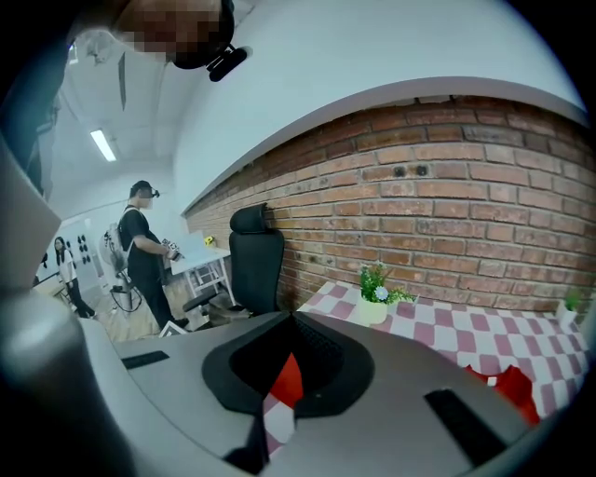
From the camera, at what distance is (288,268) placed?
865 millimetres

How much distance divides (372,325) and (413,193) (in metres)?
0.432

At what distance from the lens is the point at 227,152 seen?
0.728 m

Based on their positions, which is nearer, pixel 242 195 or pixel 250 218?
pixel 250 218

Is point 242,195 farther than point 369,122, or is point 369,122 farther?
point 242,195

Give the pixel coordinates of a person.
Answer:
[144, 252]

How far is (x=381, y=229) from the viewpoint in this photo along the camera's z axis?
0.457 meters

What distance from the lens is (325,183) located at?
55.1 centimetres

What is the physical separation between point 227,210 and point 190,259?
2.131ft

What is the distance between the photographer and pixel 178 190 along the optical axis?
7.721 ft

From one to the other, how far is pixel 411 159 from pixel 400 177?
0.218 ft

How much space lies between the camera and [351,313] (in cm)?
42.9

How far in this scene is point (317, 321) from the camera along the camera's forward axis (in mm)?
91

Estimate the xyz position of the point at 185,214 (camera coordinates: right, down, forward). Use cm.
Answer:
(-279.1, -76.8, 306.5)

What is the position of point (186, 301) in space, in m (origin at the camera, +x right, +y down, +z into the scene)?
(-1.736, 0.920, 1.859)

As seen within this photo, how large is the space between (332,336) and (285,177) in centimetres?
72.8

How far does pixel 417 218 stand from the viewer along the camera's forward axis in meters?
0.365
